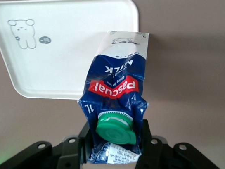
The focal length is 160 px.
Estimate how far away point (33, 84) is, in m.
0.40
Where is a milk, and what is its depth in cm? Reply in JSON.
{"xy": [117, 80], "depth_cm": 16.2}
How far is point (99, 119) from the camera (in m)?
0.14
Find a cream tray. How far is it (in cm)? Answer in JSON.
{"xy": [66, 62], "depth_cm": 36.2}
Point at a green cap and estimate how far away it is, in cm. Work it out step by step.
Location: (116, 127)
Edge pixels: (96, 128), (132, 128)
Span in pixels = 132 - 96 = 36 px
Physical span ≈ 3.2 cm
Distance = focal length · physical span / span in pixels = 160 · 3.2 / 36 = 14.2 cm
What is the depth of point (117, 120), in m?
0.13
